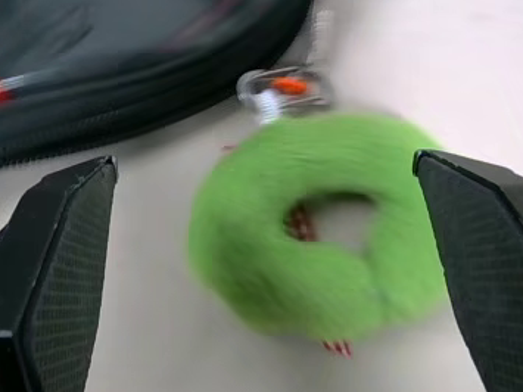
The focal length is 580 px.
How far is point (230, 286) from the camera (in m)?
0.13
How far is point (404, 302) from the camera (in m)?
0.13
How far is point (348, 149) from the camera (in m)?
0.14
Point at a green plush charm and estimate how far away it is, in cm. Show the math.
Position in the image: (321, 292)
Edge pixels: (306, 117), (321, 339)
Apparent size = sqrt((321 - 306)**2 + (339 - 117)**2) = 223 px
True size ~ 5.4 cm
Distance from the camera = focal length * true size / apparent size = 580 * 5.4 / 223 = 14.0 cm
